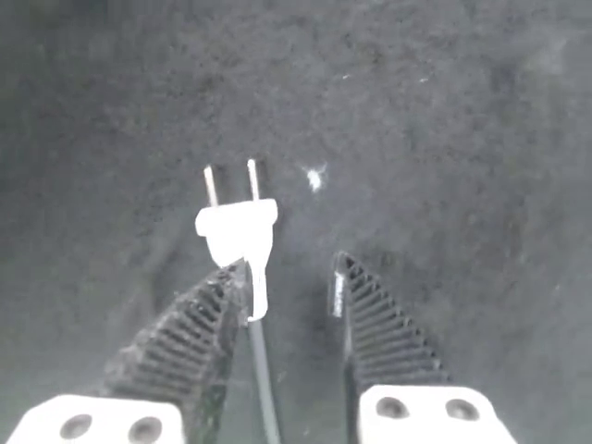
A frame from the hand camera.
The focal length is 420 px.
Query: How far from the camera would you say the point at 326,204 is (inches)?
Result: That's 5.4 in.
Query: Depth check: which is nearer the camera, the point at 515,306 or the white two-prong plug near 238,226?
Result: The closer one is the white two-prong plug near 238,226.
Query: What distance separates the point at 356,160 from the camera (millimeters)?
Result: Its depth is about 134 mm.
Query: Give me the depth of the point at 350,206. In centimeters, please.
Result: 13.7 cm, roughly.
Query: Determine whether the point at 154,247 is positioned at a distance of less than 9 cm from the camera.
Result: no
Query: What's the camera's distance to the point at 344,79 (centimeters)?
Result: About 12.8 cm.
